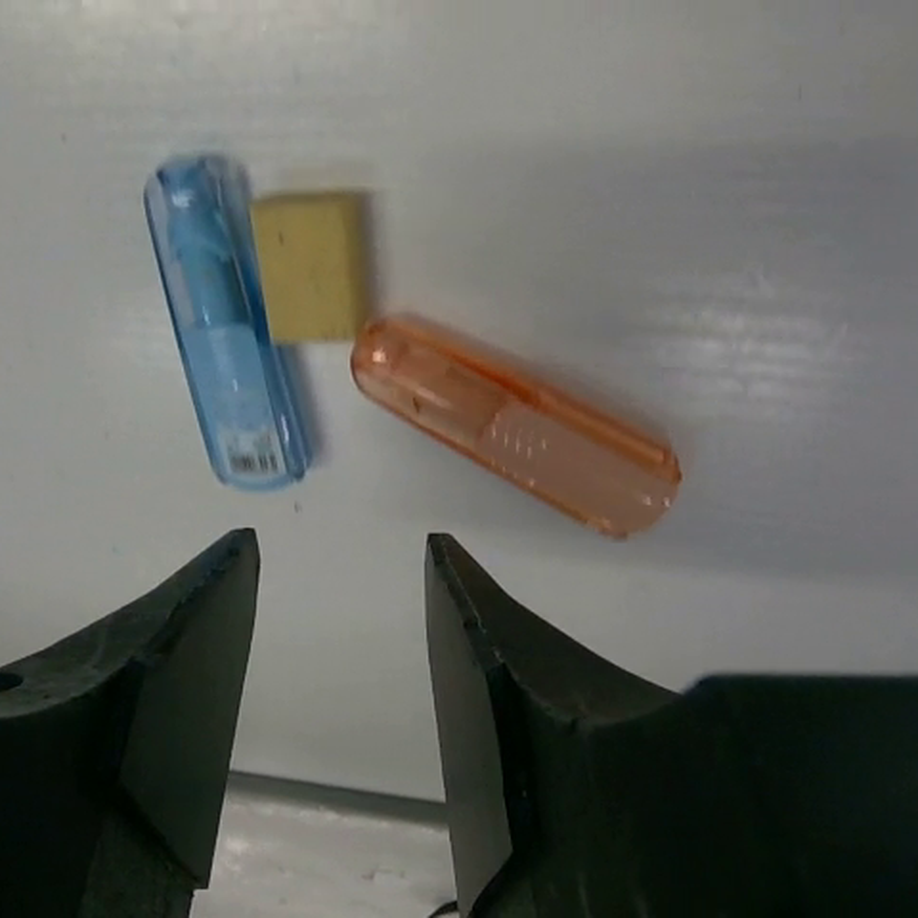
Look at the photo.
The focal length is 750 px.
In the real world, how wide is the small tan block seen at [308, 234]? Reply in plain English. To grasp the small tan block seen at [308, 234], the gripper must open about 2.4 cm.
